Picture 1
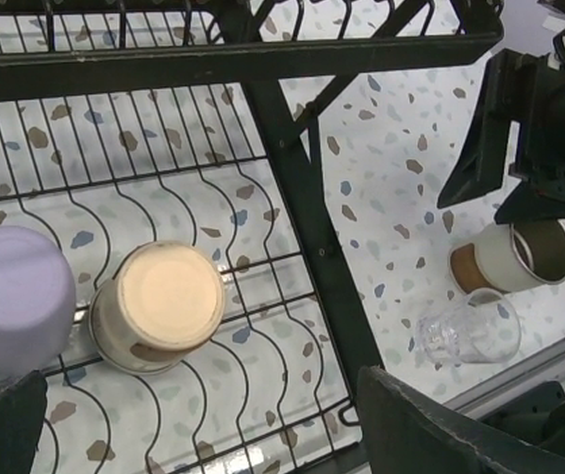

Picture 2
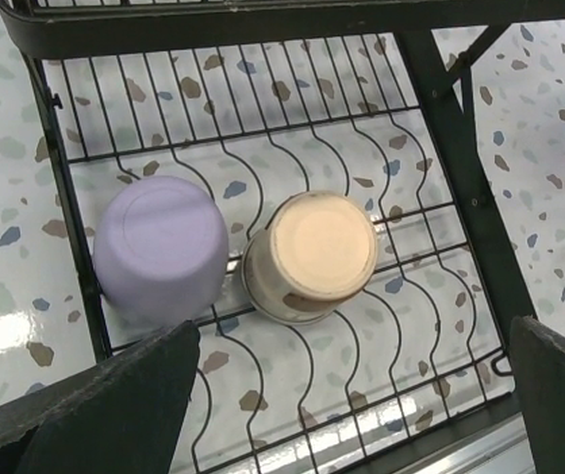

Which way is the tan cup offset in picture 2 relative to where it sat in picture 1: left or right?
right

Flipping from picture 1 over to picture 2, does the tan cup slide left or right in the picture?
right

